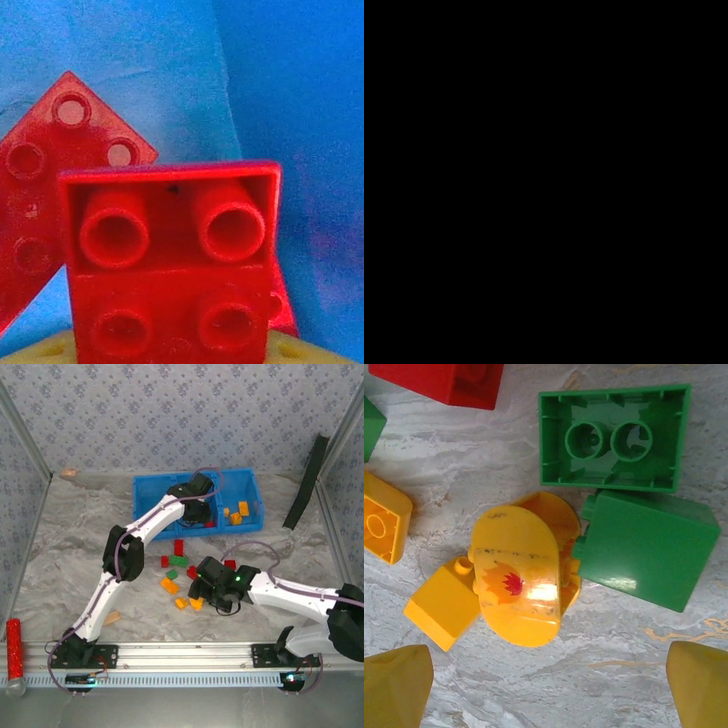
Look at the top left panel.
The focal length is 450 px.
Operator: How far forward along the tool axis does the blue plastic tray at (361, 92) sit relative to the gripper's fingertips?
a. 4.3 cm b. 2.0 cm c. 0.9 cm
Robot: b.
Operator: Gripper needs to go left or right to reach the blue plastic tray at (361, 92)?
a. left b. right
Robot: b.
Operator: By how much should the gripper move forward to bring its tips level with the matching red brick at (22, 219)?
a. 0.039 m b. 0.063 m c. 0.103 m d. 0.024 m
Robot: d.
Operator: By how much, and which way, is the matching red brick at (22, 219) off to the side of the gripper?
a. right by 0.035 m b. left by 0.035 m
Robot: b.
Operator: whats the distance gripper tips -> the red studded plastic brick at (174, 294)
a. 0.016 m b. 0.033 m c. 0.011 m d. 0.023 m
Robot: b.
